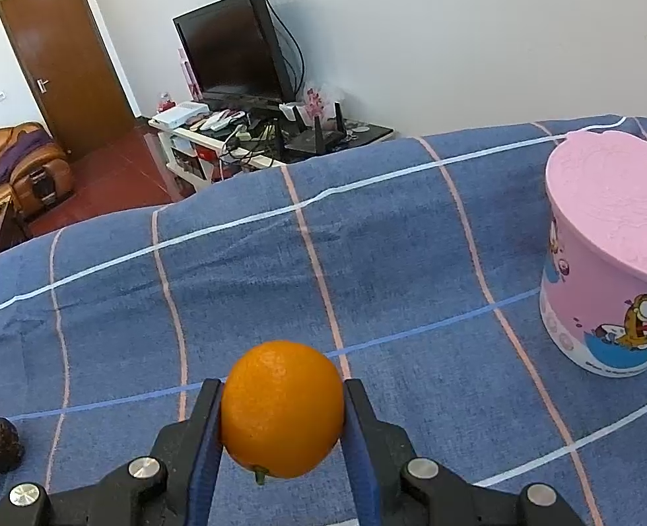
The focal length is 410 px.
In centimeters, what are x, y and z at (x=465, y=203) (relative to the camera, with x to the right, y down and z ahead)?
(8.3, -3.5, 22.4)

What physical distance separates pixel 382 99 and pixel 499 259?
112.6 centimetres

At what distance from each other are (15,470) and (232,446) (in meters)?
0.202

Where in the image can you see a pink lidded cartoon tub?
(631, 261)

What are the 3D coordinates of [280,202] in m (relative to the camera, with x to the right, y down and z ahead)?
(-0.025, -0.036, 0.237)

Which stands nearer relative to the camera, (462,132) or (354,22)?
(462,132)

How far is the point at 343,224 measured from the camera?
22.8 centimetres

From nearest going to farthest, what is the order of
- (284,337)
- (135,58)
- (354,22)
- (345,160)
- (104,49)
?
(284,337) < (345,160) < (354,22) < (135,58) < (104,49)

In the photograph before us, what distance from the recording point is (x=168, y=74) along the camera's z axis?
2.549 metres

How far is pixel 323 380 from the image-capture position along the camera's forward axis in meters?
0.101

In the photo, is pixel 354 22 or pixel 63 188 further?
pixel 63 188

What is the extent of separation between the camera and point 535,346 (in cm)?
18.7

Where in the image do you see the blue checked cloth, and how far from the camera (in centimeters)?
[407,254], 22.5 centimeters

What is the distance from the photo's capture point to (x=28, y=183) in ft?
7.966

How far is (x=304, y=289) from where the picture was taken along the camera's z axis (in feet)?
0.745

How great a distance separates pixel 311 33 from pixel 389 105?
0.401 metres

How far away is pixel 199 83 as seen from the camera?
6.002 ft

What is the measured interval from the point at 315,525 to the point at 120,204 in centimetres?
265.5

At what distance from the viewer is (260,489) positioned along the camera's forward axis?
156mm
